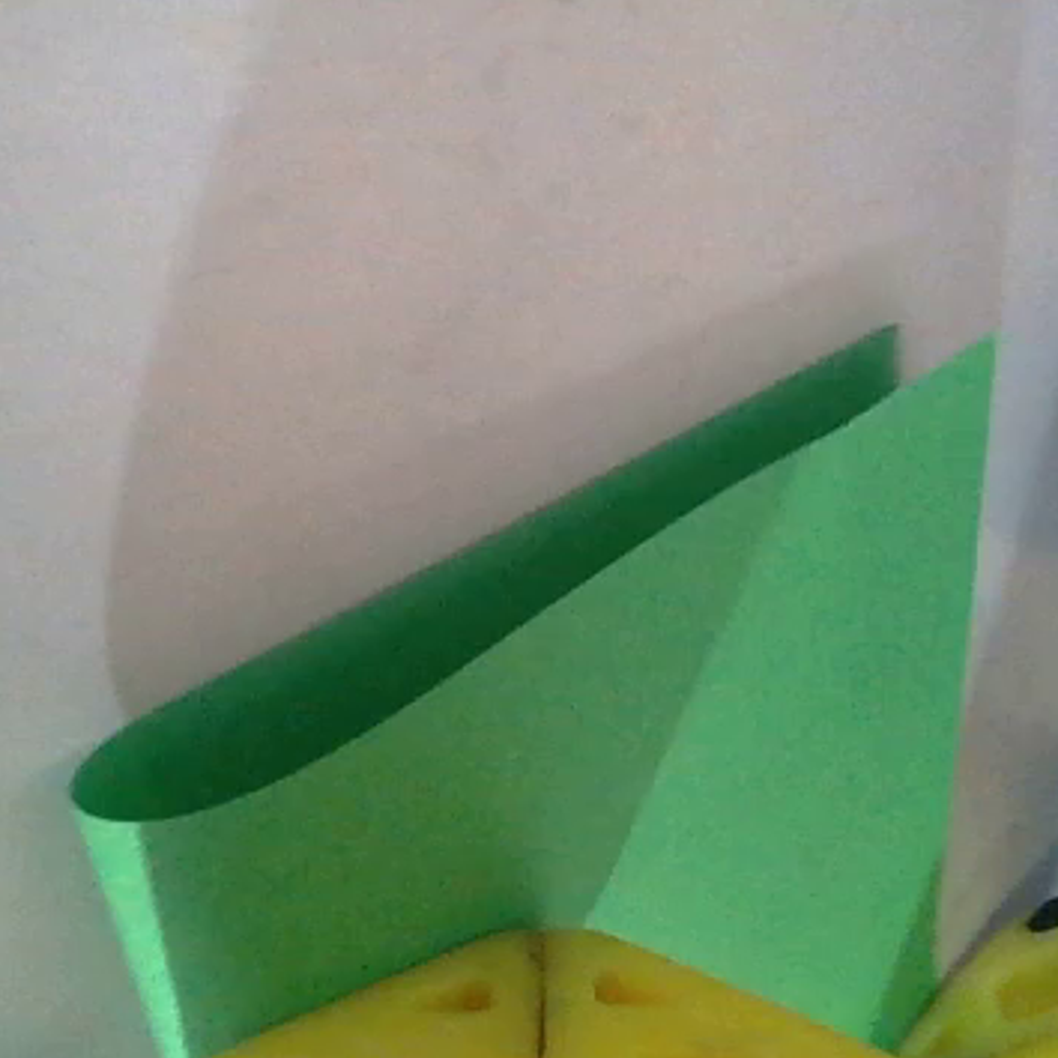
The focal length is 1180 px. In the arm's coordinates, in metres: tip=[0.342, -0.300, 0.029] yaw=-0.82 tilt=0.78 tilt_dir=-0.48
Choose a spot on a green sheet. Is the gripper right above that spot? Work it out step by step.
Green sheet: pixel (653, 721)
Where the gripper would land: (465, 947)
Offset right in the image ≈ 0.021 m
Offset up in the image ≈ 0.016 m
Image right, in the arm's axes = (cos(yaw), sin(yaw)) = (cos(-0.82), sin(-0.82)) = (0.682, -0.731)
Image up, in the arm's axes = (-sin(yaw), cos(yaw)) = (0.731, 0.682)
Move = offset right × image right + offset up × image up = 0.021 × (0.682, -0.731) + 0.016 × (0.731, 0.682) = (0.026, -0.004) m
New position = tip + move = (0.342, -0.300) + (0.026, -0.004) = (0.368, -0.304) m
Distance to move = √(0.026² + (-0.004)²) = 0.026 m
Lined up (within 0.02 m)? 0.026 ≥ 0.02, so no
